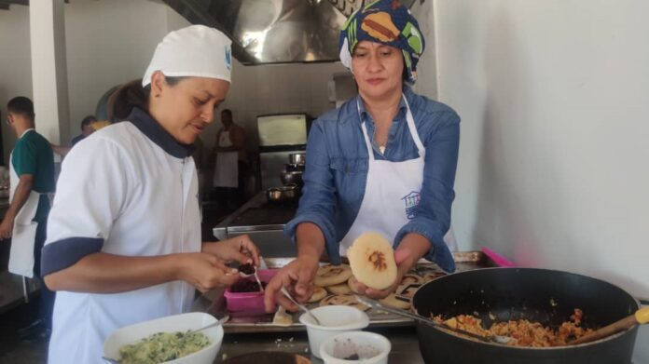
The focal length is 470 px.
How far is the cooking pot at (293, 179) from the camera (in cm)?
373.0
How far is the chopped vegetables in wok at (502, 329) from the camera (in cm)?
100.2
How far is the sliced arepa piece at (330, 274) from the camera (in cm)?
150.6
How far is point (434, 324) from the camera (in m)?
0.864
